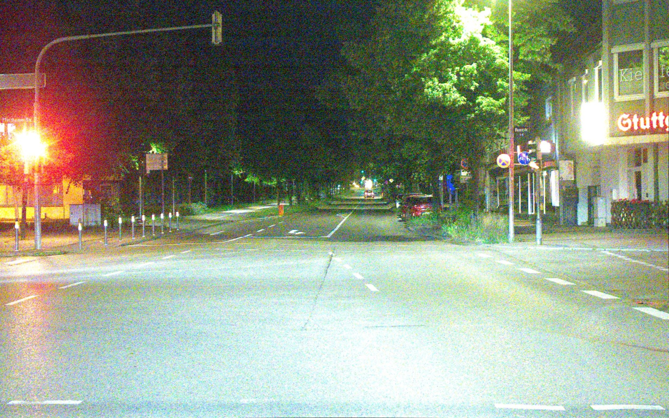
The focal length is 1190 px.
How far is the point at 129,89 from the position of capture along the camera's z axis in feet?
188

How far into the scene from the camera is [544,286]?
66.3ft

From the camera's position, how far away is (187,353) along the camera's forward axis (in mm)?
11275

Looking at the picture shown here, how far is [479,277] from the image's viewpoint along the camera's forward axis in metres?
22.4

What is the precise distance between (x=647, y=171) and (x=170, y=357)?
37054mm

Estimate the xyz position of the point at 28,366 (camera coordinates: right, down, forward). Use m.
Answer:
(-2.64, 1.40, 10.37)

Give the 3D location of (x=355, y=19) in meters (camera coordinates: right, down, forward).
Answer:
(1.17, -9.22, 59.75)

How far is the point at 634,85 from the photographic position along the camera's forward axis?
40.3 m

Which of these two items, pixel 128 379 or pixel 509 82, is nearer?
pixel 128 379

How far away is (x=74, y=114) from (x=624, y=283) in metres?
40.4

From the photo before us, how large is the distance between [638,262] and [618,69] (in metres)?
15.1

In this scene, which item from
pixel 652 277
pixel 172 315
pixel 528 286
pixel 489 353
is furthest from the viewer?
pixel 652 277

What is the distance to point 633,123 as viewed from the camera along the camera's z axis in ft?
131

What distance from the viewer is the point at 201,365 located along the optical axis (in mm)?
10436

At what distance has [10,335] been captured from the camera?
41.4ft

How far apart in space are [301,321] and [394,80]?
29.7m

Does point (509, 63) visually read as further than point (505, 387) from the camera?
Yes

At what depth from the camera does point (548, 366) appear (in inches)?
420

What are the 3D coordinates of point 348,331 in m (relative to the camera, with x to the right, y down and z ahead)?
(0.18, 1.38, 13.04)

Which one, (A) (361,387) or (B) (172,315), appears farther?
(B) (172,315)

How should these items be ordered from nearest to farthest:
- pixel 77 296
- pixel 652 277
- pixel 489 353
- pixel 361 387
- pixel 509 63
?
pixel 361 387
pixel 489 353
pixel 77 296
pixel 652 277
pixel 509 63

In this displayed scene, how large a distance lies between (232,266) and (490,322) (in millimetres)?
11082

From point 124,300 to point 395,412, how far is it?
29.8ft
